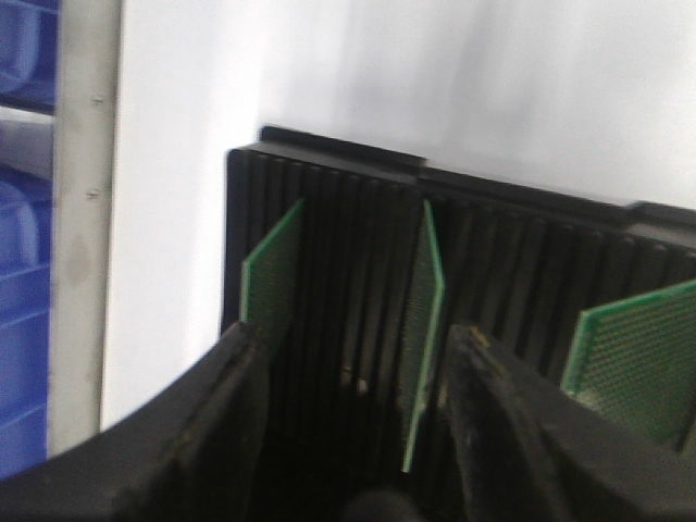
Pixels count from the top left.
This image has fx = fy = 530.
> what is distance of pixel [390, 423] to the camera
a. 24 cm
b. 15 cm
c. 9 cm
a
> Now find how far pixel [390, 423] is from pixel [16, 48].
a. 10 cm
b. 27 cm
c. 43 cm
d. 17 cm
b
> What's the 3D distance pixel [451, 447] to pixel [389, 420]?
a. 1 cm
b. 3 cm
b
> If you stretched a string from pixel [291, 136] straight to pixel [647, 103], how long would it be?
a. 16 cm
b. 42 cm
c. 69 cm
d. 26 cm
a
